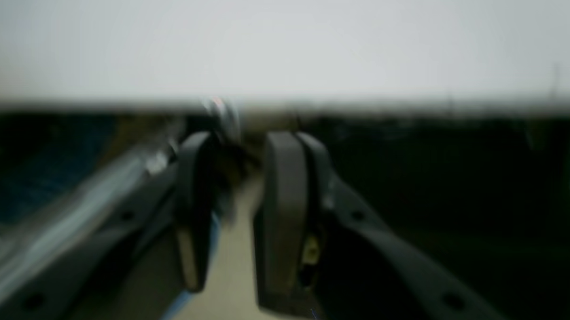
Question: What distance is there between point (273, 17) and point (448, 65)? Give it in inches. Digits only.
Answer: 3.3

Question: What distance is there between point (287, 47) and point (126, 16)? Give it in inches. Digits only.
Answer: 3.8

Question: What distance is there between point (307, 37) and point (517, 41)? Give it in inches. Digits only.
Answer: 3.4

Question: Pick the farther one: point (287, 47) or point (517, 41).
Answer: point (287, 47)

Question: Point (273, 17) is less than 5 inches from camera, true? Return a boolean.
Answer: False

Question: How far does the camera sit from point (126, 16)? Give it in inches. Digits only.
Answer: 8.1

